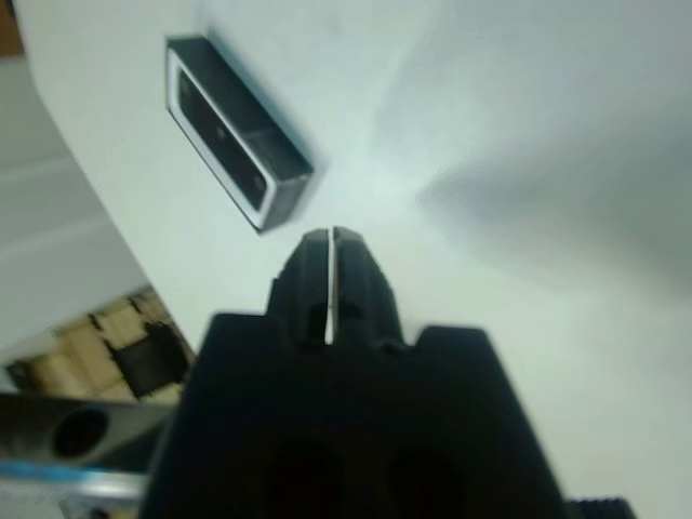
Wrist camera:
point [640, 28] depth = 0.064 m.
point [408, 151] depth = 0.118 m.
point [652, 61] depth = 0.065 m.
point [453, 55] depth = 0.093 m.
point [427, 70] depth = 0.100 m.
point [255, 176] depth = 0.161 m.
